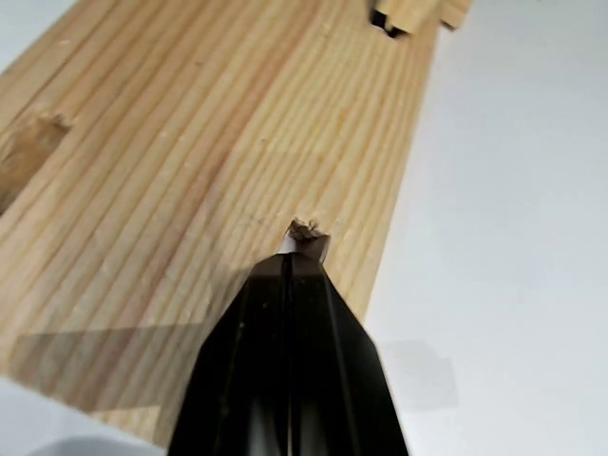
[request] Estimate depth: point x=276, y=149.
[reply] 11.5 centimetres, roughly.
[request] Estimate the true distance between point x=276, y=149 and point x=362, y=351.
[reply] Around 8.3 centimetres.
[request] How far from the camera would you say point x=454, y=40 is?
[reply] About 16.7 centimetres.
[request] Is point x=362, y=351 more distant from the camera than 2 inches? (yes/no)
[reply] Yes.
